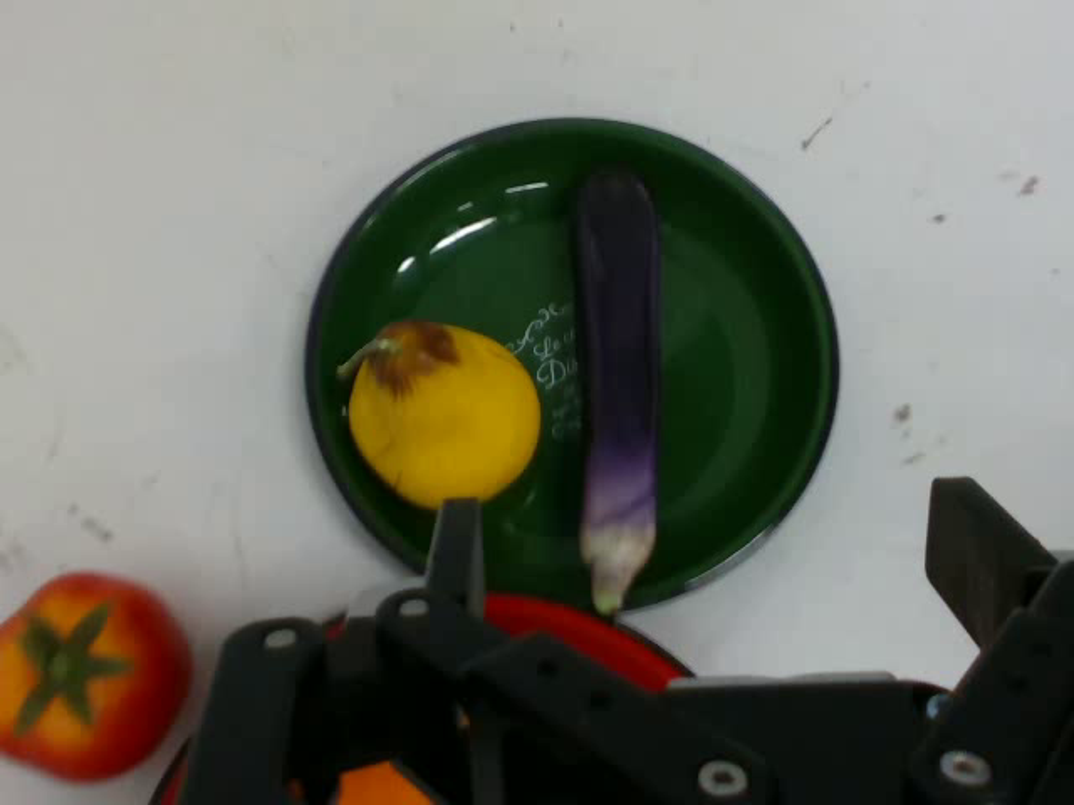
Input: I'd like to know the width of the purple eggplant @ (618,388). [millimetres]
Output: about 31 millimetres
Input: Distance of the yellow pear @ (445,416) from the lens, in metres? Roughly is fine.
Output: about 0.37 metres
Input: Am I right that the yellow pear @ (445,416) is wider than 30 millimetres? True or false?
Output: true
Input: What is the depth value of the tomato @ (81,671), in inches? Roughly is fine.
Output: about 14 inches
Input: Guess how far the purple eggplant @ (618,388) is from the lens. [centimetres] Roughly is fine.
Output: about 41 centimetres
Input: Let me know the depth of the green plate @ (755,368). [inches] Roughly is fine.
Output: about 17 inches
